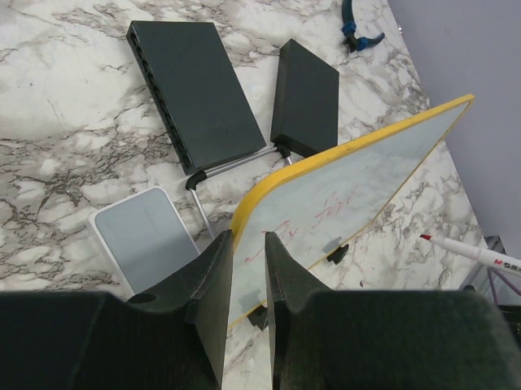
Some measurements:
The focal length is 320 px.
- Which side of the photo is the marker at pixel (492, 259) not on, left or right? Answer in JSON.
- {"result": "left"}
- Which border of the frame, left or right, lies nearest the marker at pixel (492, 259)? Answer in JSON.
- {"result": "right"}
